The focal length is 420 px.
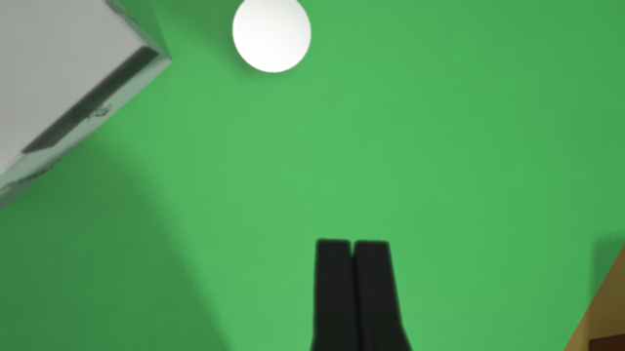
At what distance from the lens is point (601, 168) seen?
161 millimetres

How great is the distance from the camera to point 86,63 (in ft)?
0.290

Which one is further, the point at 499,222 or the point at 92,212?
the point at 499,222

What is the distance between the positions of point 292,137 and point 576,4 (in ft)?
0.363

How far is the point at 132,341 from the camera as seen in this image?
140 mm

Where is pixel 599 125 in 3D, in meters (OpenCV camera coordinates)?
(0.108, -0.019, 0.158)

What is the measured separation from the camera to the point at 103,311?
13.7 centimetres

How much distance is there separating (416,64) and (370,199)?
0.048 meters

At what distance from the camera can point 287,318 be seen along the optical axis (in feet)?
0.488

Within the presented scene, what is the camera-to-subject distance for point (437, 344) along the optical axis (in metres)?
0.162

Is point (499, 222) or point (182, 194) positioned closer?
point (182, 194)

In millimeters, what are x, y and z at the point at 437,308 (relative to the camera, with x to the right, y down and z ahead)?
(48, 51, 159)

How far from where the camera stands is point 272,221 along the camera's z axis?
0.142 meters

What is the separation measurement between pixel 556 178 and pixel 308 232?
0.096 m

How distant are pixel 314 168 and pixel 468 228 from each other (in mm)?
63

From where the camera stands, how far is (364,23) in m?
0.135

